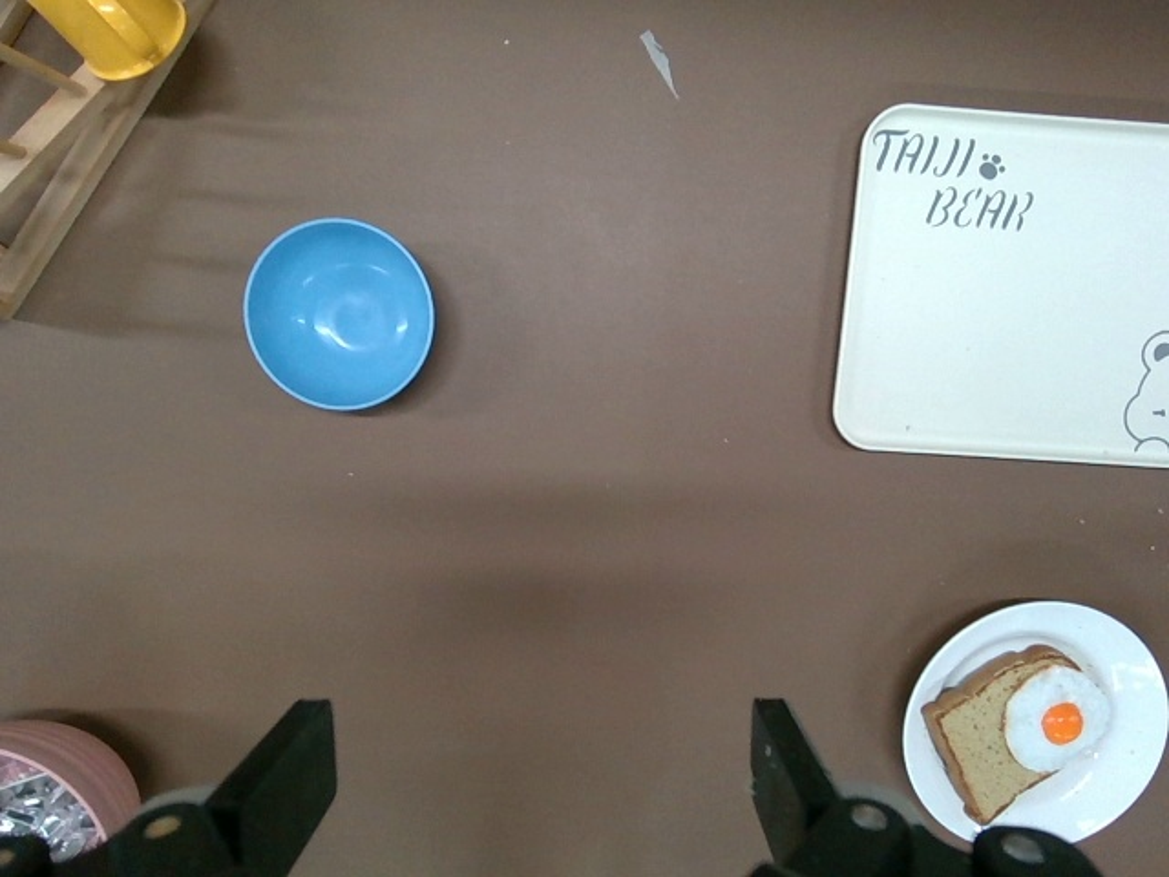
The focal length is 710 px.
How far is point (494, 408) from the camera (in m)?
0.567
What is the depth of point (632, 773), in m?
0.612
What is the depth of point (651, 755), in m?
0.610
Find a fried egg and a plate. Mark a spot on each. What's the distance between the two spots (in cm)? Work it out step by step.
Fried egg: at (1056, 713), depth ≈ 57.3 cm
Plate: at (1098, 786), depth ≈ 60.3 cm
Difference in the image plane ≈ 9.2 cm
Depth difference = 60.3 - 57.3 = 3.0 cm
Straight-line distance = √(difference in the image plane² + depth difference²) = √(9.2² + 3.0²) = 9.7 cm
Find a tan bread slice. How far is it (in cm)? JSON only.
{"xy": [963, 720], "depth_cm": 57.4}
